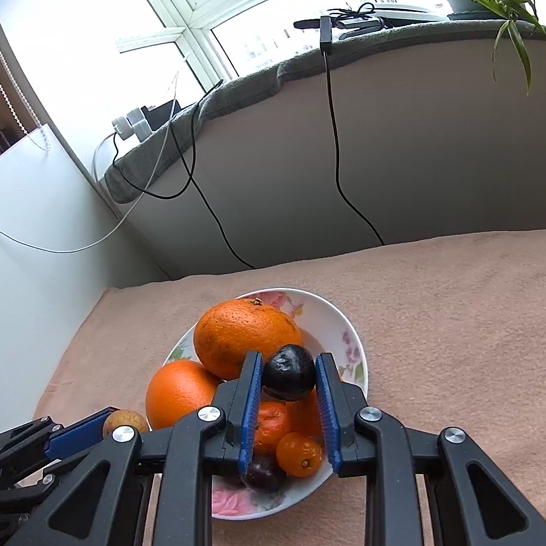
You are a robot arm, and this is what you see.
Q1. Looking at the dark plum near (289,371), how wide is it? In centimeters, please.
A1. Approximately 2.5cm.

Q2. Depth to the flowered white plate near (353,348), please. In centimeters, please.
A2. Approximately 16.8cm.

